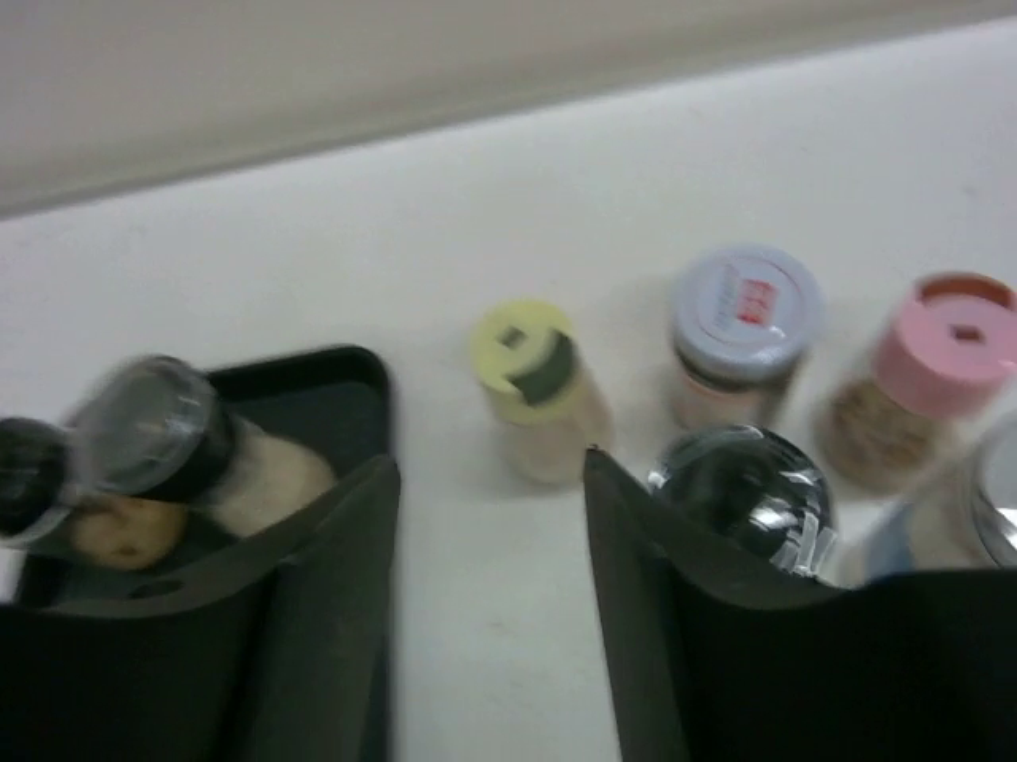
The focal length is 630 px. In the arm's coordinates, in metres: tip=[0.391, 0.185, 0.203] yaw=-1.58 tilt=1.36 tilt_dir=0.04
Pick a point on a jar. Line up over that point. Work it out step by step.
Jar: pixel (545, 397)
Where the gripper would land: (589, 596)
Offset right in the image ≈ -0.002 m
Offset up in the image ≈ 0.066 m
Image right, in the arm's axes = (cos(yaw), sin(yaw)) = (cos(-1.58), sin(-1.58)) = (-0.009, -1.000)
Image up, in the arm's axes = (-sin(yaw), cos(yaw)) = (1.000, -0.009)
Move = offset right × image right + offset up × image up = -0.002 × (-0.009, -1.000) + 0.066 × (1.000, -0.009) = (0.066, 0.001) m
New position = tip + move = (0.391, 0.185) + (0.066, 0.001) = (0.457, 0.186) m
Distance to move = √(0.066² + 0.001²) = 0.066 m
Lined up before moving (within 0.02 m)? 0.066 ≥ 0.02, so no
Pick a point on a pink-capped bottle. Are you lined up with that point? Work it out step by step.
Pink-capped bottle: pixel (944, 356)
Where the gripper would land: (589, 596)
Offset right in the image ≈ 0.145 m
Offset up in the image ≈ 0.059 m
Image right, in the arm's axes = (cos(yaw), sin(yaw)) = (cos(-1.58), sin(-1.58)) = (-0.009, -1.000)
Image up, in the arm's axes = (-sin(yaw), cos(yaw)) = (1.000, -0.009)
Move = offset right × image right + offset up × image up = 0.145 × (-0.009, -1.000) + 0.059 × (1.000, -0.009) = (0.058, -0.146) m
New position = tip + move = (0.391, 0.185) + (0.058, -0.146) = (0.449, 0.039) m
Distance to move = √(0.058² + (-0.146)²) = 0.157 m
Lined up (within 0.02 m)? 0.157 ≥ 0.02, so no
